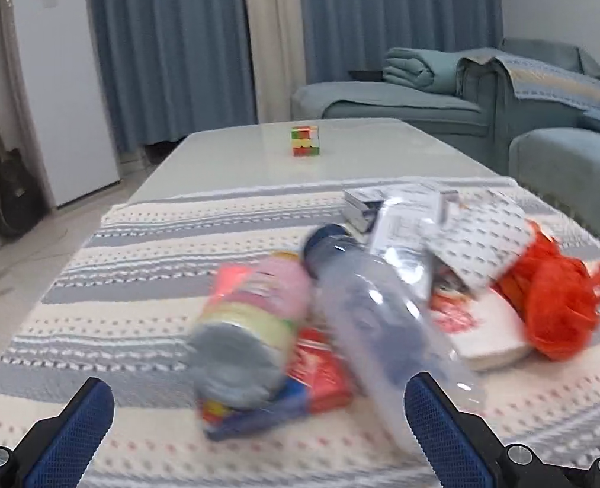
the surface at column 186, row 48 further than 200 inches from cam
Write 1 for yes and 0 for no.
0

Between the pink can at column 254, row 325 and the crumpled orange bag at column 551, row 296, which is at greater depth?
the crumpled orange bag

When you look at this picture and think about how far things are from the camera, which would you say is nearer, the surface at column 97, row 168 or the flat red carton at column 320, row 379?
the flat red carton at column 320, row 379

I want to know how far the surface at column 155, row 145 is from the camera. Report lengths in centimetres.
about 230.0 centimetres

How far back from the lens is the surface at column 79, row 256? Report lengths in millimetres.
about 406 millimetres

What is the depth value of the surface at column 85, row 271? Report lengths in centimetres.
about 37.0 centimetres

